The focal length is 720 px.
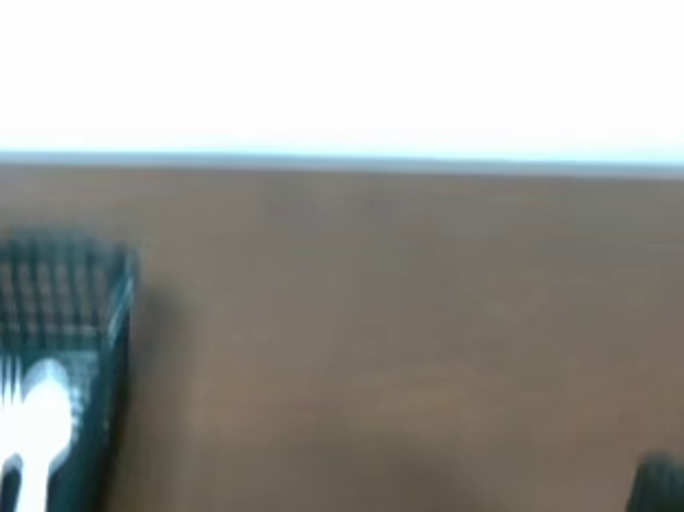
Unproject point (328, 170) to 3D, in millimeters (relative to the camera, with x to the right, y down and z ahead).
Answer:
(-15, -86, 713)

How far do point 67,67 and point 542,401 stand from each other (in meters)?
0.50

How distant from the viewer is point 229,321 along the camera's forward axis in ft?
1.70

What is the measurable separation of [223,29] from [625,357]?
16.71 inches

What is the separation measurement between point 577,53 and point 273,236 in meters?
0.32

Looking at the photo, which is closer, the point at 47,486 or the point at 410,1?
the point at 47,486

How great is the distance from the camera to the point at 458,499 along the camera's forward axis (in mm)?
411

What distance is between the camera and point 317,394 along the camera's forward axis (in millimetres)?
466

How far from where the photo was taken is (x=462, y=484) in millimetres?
419

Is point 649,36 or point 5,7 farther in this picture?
point 649,36

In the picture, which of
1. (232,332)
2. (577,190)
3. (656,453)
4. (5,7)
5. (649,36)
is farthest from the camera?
(577,190)

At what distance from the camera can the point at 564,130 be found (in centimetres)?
70.5

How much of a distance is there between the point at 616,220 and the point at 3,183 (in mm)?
572

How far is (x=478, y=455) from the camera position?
1.434ft

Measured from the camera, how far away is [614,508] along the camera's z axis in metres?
0.41

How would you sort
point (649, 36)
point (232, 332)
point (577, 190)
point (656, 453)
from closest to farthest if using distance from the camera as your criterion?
1. point (656, 453)
2. point (232, 332)
3. point (649, 36)
4. point (577, 190)

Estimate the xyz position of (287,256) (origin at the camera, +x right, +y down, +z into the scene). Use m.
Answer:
(-0.047, 0.000, 0.591)

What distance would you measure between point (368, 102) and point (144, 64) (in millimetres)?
212

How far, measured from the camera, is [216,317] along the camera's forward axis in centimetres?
52.2

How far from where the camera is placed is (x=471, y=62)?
659 mm

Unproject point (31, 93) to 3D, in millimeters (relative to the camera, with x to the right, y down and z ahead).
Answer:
(-295, -155, 653)

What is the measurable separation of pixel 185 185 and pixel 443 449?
1.187ft

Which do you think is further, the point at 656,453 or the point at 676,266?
the point at 676,266
